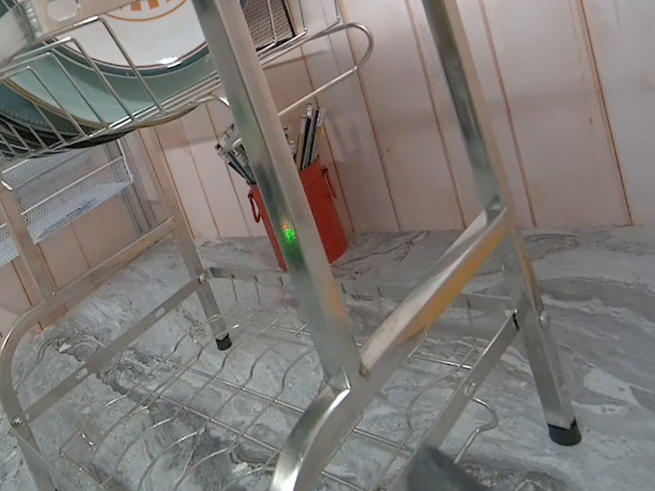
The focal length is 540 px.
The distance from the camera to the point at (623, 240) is 24 in.
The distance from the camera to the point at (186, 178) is 37 in.
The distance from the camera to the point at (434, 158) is 28 in.
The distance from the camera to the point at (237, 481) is 17 in.
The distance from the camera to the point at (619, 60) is 23 in.
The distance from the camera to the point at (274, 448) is 18 in.
